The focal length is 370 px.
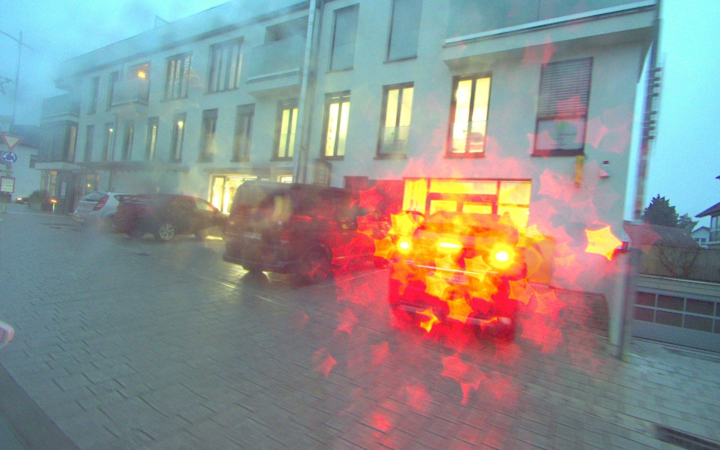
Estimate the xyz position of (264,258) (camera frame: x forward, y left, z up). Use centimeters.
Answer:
(708, 186, -43)

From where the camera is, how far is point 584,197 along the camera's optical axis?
9383 mm

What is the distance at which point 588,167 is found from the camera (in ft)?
30.8

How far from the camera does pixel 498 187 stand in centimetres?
1075

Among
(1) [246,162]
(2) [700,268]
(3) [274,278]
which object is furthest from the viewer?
(2) [700,268]

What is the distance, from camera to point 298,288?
284 inches

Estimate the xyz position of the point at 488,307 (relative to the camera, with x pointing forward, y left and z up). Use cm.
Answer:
(470, -161, -88)

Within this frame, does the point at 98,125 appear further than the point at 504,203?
Yes

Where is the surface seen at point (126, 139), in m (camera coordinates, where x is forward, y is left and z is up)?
(22.07, 14.03, 5.48)

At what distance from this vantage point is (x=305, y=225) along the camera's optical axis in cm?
715

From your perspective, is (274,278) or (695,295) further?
(695,295)

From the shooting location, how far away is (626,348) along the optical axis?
16.1ft

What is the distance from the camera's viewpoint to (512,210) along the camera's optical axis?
419 inches

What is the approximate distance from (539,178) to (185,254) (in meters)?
9.74

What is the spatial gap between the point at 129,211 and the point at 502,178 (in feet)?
37.0

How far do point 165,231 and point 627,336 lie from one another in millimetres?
12085

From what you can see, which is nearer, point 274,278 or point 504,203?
point 274,278

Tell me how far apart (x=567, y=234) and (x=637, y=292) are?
492 cm

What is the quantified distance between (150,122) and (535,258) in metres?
20.8

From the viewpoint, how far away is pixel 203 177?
17.6 meters

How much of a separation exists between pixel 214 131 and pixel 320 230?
42.7 ft

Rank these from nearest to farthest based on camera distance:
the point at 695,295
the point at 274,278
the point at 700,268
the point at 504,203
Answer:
the point at 274,278, the point at 504,203, the point at 695,295, the point at 700,268

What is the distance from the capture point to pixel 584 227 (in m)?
9.35
